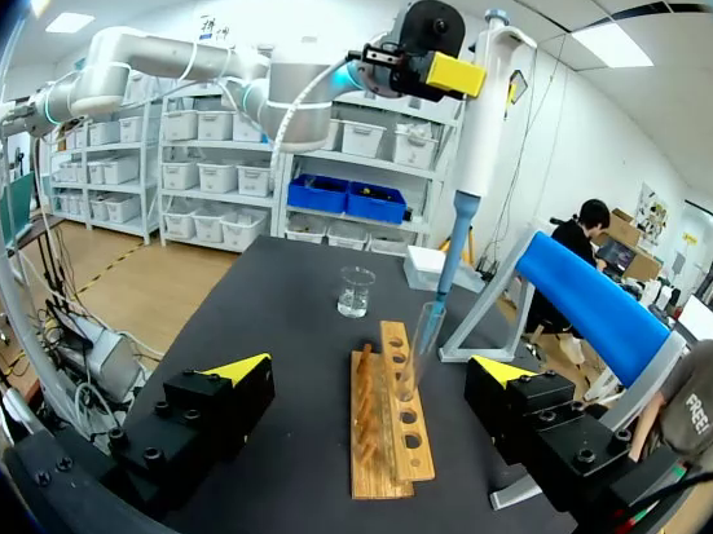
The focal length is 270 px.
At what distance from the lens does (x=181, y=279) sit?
5.677ft

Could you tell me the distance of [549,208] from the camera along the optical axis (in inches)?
94.58

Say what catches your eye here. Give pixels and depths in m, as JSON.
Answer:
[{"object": "test tube", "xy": [412, 362], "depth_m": 0.253}]

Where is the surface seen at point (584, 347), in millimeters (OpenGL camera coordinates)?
(2024, -734, -1735)

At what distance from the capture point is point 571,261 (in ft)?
0.866

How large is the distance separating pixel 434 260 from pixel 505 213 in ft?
7.383

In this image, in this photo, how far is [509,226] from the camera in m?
2.510

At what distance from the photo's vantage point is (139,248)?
6.403 ft

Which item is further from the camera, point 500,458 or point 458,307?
point 458,307

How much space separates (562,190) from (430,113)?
1.884 m

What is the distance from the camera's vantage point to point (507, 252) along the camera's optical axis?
8.668 feet

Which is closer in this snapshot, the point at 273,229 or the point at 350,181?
the point at 273,229

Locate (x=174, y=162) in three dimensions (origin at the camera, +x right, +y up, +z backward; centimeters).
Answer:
(-153.9, 86.2, -179.0)

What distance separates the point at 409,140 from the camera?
169.3 centimetres

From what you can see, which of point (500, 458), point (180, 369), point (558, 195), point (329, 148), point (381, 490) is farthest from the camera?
point (558, 195)

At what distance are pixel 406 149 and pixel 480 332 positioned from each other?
5.032 ft

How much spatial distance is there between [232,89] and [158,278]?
5.666 feet

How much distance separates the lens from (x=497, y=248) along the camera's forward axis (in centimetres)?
262.0
